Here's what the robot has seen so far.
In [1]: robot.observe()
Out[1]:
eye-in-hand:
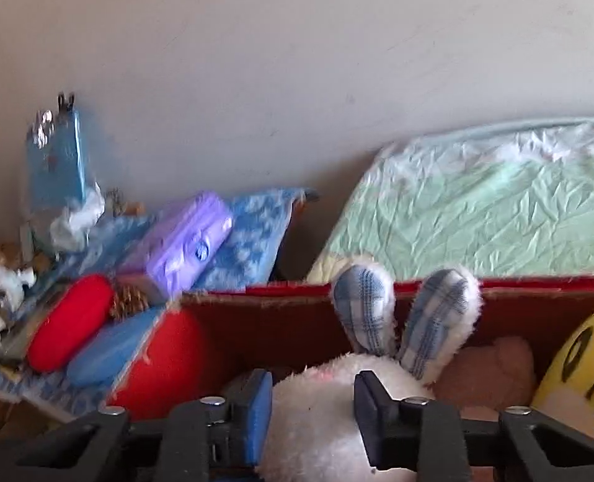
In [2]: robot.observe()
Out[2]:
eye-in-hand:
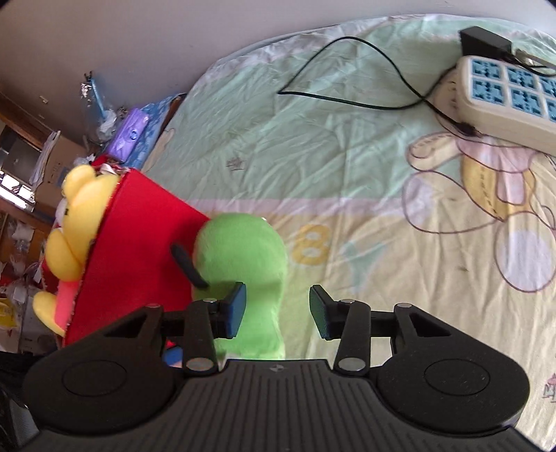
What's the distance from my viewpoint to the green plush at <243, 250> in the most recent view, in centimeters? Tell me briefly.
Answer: 14.0 centimetres or so.
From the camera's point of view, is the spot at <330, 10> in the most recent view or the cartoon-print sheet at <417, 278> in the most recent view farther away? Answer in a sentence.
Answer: The spot at <330, 10> in the most recent view is deeper.
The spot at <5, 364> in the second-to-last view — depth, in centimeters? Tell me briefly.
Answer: About 62.2 centimetres from the camera.
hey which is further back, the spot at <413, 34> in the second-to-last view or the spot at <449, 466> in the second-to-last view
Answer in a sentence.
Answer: The spot at <413, 34> in the second-to-last view is deeper.
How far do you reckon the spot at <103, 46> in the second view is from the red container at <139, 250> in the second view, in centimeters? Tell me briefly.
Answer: Roughly 82.4 centimetres.
